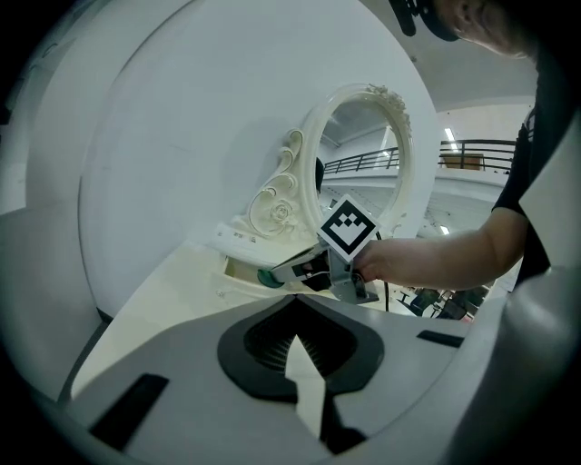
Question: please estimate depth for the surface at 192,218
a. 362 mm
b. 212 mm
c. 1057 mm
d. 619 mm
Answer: a

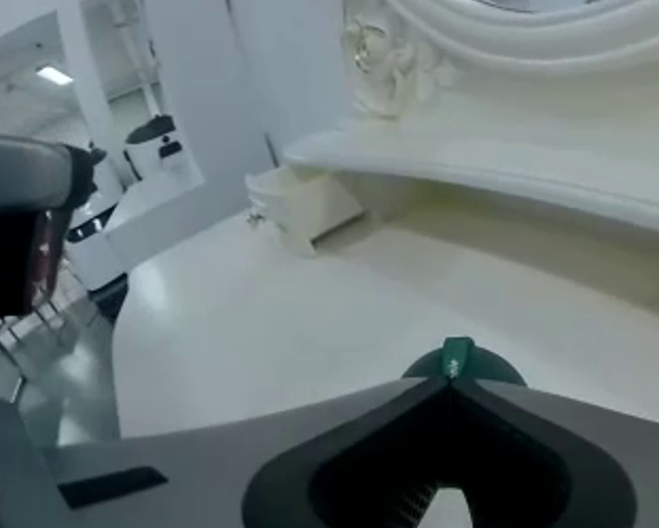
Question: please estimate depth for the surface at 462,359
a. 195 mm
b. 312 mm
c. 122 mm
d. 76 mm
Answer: c

